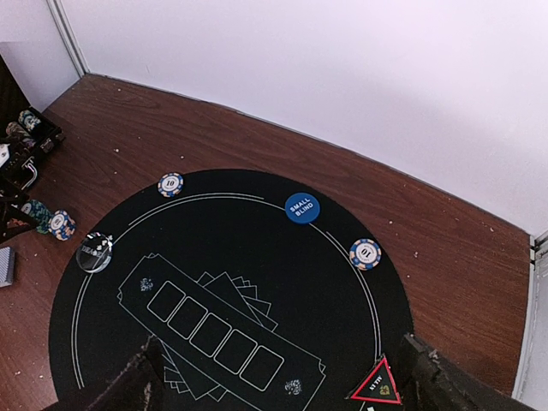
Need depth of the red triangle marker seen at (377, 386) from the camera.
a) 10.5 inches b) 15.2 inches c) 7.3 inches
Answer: a)
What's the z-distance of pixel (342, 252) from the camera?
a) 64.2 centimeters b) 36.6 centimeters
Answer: b)
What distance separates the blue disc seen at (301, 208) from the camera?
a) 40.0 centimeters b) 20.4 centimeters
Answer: a)
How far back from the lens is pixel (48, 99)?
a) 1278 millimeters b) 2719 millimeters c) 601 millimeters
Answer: c)
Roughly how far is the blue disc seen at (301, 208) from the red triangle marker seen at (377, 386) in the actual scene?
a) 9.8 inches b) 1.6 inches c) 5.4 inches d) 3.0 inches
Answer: a)
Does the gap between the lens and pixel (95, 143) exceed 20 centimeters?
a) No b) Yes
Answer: b)
